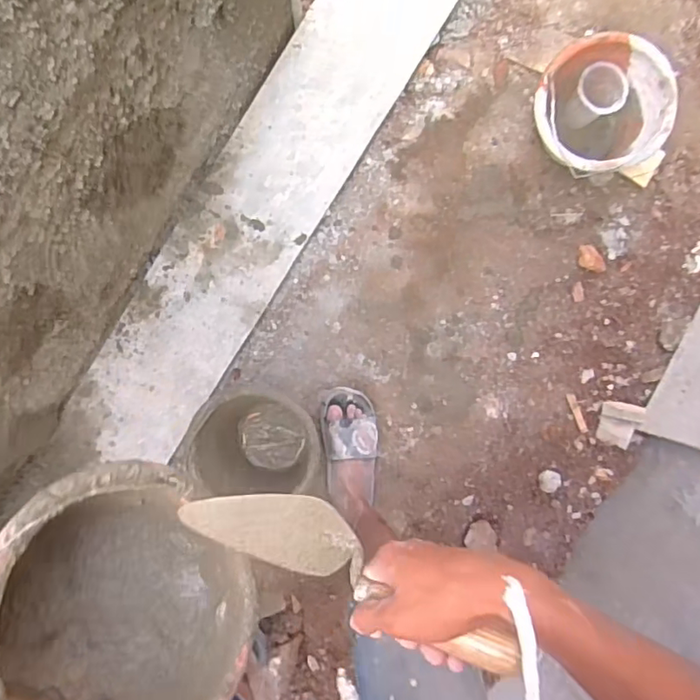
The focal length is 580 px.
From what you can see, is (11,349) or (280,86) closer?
(11,349)

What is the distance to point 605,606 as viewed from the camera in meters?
1.198

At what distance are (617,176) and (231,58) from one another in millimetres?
863

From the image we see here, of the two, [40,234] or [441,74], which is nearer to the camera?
[40,234]

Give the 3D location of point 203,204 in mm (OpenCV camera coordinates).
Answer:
(-310, -308, 1231)

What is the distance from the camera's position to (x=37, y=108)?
57.8 centimetres

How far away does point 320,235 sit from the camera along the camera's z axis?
127.2 cm

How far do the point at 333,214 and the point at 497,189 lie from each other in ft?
1.184

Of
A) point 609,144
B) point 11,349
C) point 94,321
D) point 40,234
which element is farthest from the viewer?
point 609,144

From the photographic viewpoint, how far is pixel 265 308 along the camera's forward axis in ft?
4.139

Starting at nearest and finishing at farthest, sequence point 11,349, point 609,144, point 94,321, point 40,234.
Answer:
point 40,234 < point 11,349 < point 94,321 < point 609,144

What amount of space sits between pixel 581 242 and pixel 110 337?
41.24 inches

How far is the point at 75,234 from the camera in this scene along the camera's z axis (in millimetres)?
816

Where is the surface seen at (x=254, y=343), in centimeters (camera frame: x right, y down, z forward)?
(-20.9, -1.4, 126.9)

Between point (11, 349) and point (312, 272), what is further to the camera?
point (312, 272)

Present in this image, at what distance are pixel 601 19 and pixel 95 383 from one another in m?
1.376

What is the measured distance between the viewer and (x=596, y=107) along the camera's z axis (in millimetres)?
1190

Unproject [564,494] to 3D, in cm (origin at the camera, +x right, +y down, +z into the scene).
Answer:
(47.6, 32.0, 128.9)

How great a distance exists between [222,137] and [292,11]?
29.0 centimetres

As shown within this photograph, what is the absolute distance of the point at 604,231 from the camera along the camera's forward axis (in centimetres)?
130.0

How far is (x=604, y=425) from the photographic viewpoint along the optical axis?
1290 mm

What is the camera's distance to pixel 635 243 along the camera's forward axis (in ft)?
4.321

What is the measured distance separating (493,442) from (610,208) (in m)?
0.587
